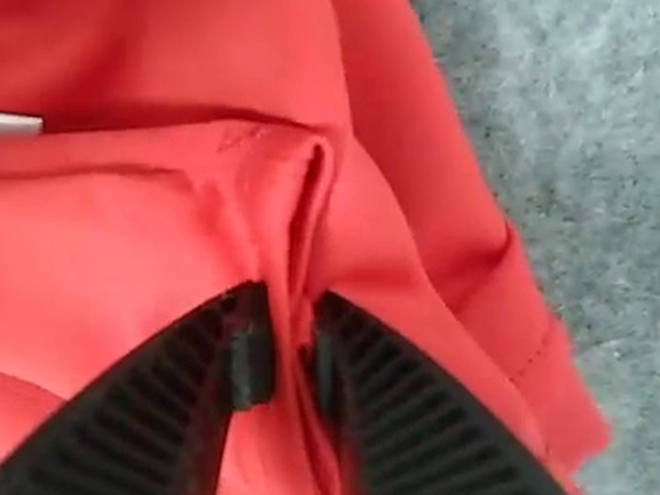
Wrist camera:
Operator: Is the surface at (231,243) more in the foreground than the surface at (527,472)? Format: JSON
Robot: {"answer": false}
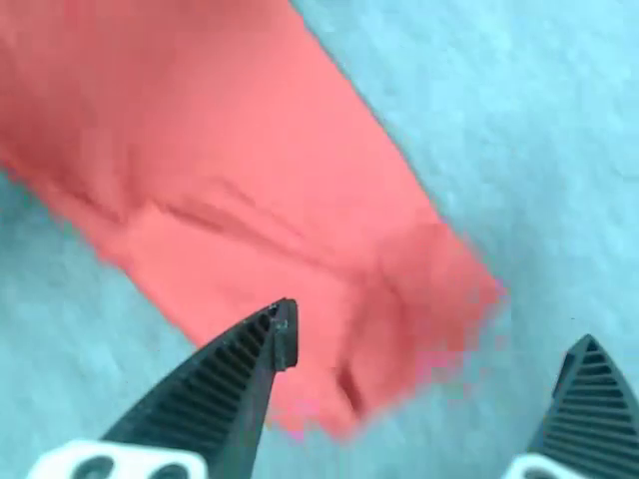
Operator: Is the surface at (549,262) more in the foreground than the surface at (598,418)? Format: JSON
Robot: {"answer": false}
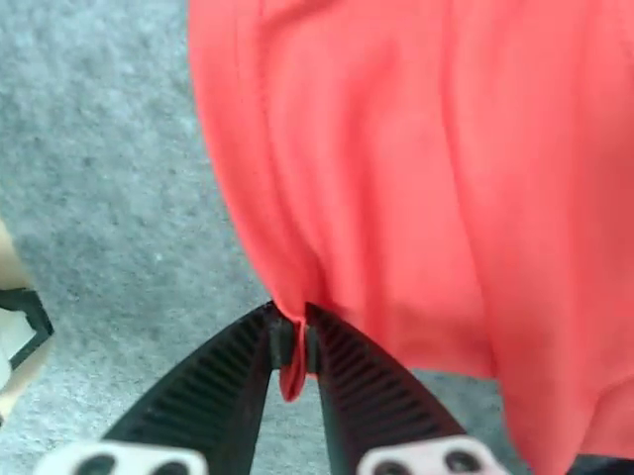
Operator: Is the surface at (134,39) more in the foreground than the surface at (590,394)? Format: JSON
Robot: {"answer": true}
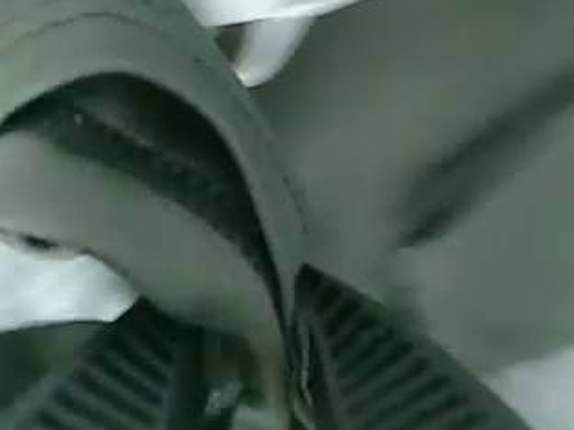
Operator: Is the surface at (405,28) more in the foreground than the surface at (241,364)? Format: JSON
Robot: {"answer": false}
